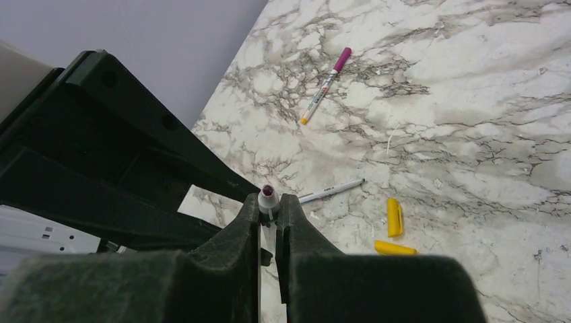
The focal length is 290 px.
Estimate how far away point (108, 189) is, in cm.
13.0
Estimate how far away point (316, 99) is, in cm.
47.0
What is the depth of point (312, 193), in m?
0.396
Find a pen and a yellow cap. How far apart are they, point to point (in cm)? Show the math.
Pen: at (345, 54), depth ~ 46.5 cm
Yellow cap: at (393, 206), depth ~ 31.3 cm
Gap across the image ~ 22.2 cm
Depth gap = 46.5 - 31.3 = 15.2 cm
Straight-line distance = sqrt(gap across the image**2 + depth gap**2) = sqrt(22.2**2 + 15.2**2) = 26.9 cm
